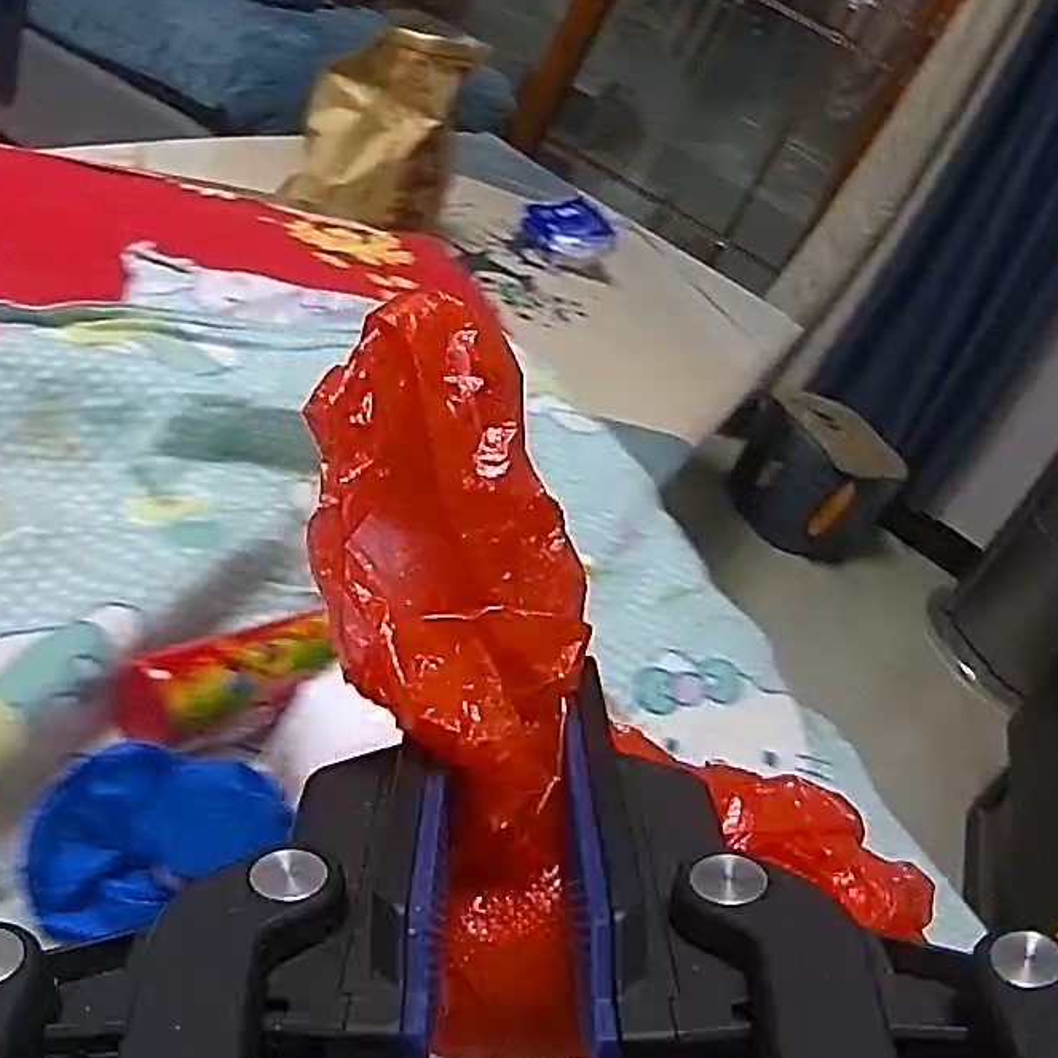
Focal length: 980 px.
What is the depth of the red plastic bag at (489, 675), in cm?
10.7
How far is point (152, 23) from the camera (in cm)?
162.4
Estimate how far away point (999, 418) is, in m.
2.08
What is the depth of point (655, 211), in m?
2.55
